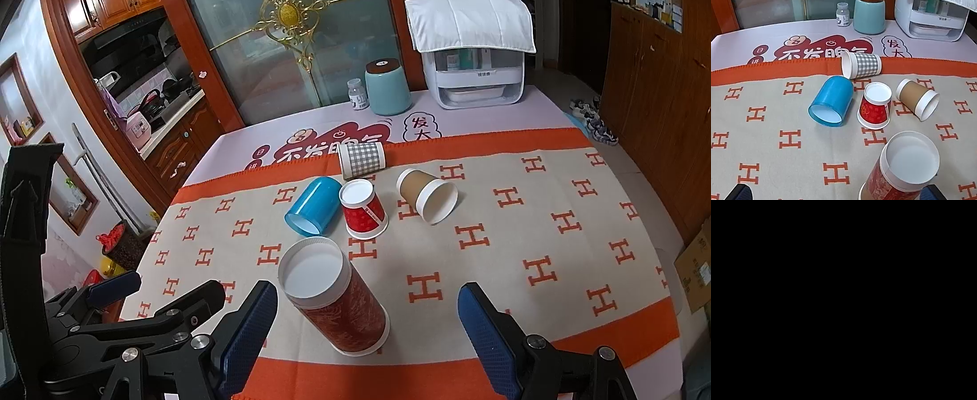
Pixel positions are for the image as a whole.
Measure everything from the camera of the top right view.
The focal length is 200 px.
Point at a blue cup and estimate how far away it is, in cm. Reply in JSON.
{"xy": [831, 101], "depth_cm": 39.4}
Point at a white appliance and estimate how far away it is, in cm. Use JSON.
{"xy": [932, 3], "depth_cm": 53.3}
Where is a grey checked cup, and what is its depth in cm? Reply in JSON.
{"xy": [862, 65], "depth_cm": 46.9}
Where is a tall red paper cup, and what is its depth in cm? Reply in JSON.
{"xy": [895, 181], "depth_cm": 19.4}
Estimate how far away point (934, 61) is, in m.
0.563
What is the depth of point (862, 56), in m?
0.471
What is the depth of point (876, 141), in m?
0.409
